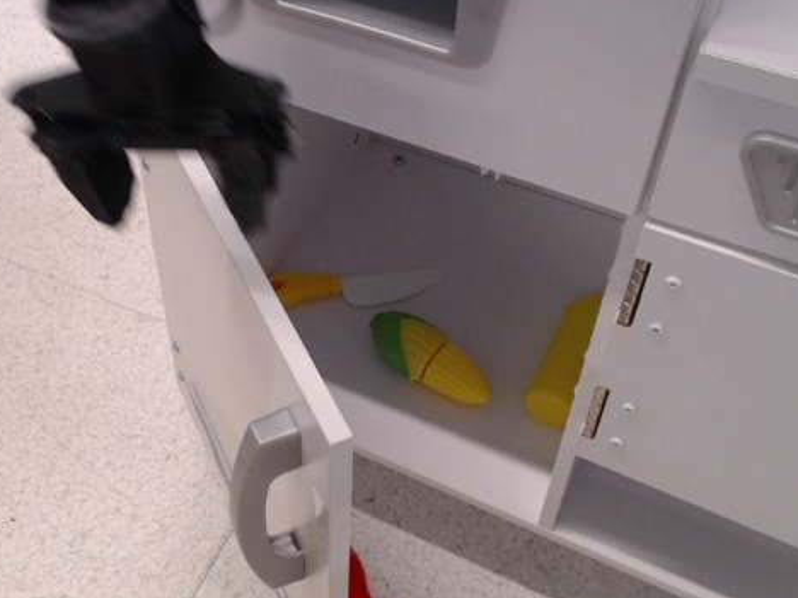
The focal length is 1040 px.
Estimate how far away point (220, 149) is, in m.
0.36
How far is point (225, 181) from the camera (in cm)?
37.1
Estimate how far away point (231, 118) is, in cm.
36.2
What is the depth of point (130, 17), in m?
0.32
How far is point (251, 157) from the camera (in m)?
0.36
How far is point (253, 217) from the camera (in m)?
0.39
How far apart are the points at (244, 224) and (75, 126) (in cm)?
7.2
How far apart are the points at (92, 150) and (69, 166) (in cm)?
1.1
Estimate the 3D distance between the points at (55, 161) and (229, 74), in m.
0.07
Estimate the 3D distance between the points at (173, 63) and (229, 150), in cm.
3.5
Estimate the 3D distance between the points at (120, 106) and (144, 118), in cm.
0.9
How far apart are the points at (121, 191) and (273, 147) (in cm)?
8.1
